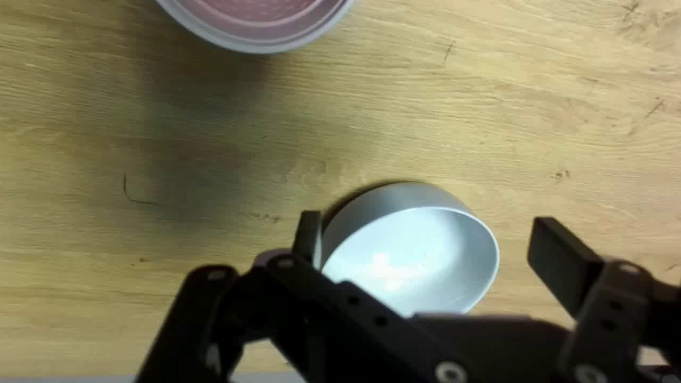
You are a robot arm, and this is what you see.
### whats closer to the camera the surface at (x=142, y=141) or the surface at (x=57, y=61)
the surface at (x=57, y=61)

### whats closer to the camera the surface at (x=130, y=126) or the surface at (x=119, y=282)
the surface at (x=130, y=126)

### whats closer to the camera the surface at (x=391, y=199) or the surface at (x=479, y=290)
the surface at (x=391, y=199)

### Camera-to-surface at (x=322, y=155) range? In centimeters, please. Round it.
approximately 35 centimeters

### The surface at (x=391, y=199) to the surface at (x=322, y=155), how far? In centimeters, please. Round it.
approximately 7 centimeters

